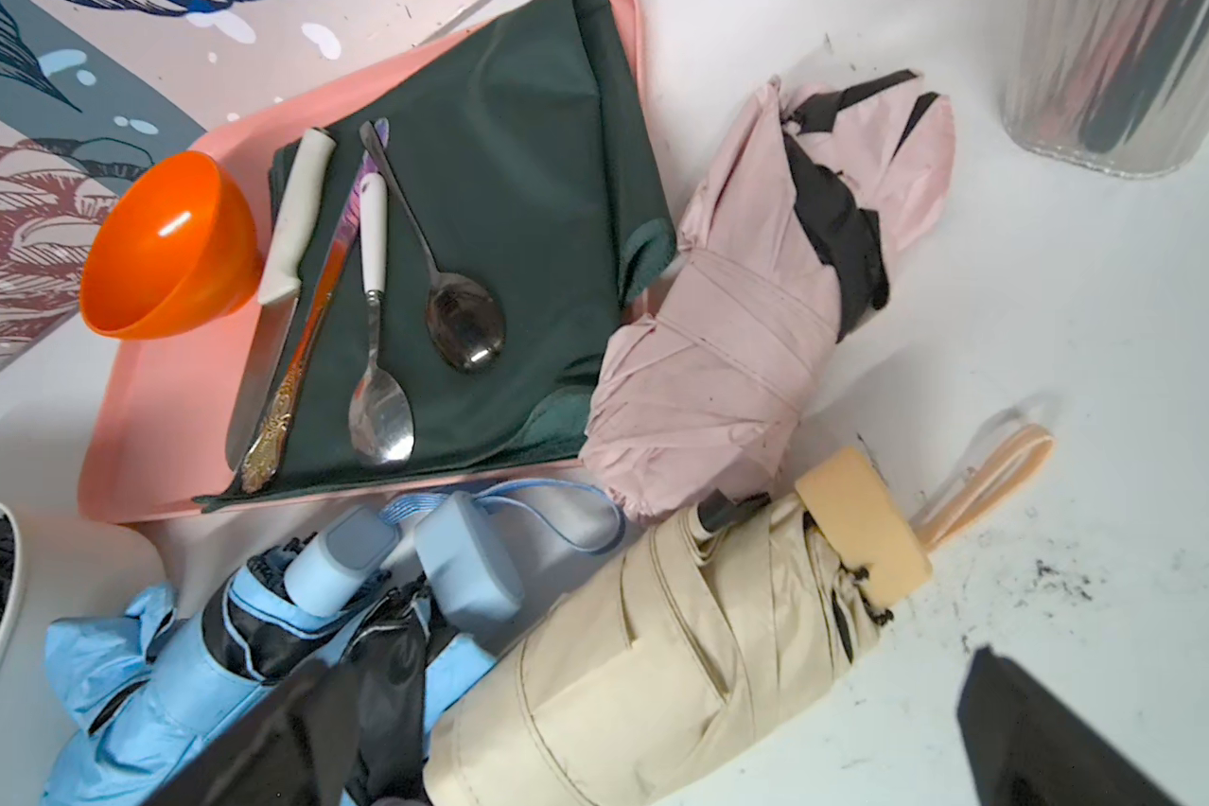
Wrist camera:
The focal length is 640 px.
Q: How wide must the gripper open to fit around the orange bowl?
[A] 5 inches
[B] 31 inches
[C] 16 inches
[D] 9 inches
A: [A]
Q: Pick the farther one: the beige umbrella @ (x=606, y=727) or the pink umbrella @ (x=733, y=326).
[A] the beige umbrella
[B] the pink umbrella
A: [B]
Q: Is the pink tray or is the green cloth the farther one from the camera?
[A] the green cloth
[B] the pink tray
A: [B]
